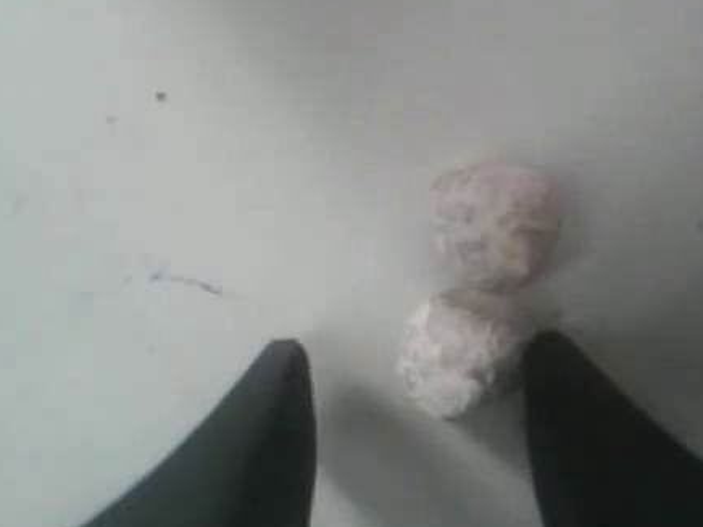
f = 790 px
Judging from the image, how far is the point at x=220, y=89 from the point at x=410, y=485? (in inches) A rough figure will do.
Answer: Best guess: 3 in.
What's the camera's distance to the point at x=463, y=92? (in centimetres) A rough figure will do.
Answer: 11 cm or so.
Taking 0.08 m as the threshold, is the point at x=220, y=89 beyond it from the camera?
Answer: yes
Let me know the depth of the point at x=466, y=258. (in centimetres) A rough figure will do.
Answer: About 12 cm.
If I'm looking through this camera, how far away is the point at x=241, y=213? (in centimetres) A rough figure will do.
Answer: It's 12 cm away.
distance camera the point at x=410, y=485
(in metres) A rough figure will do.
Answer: Around 0.13 m.
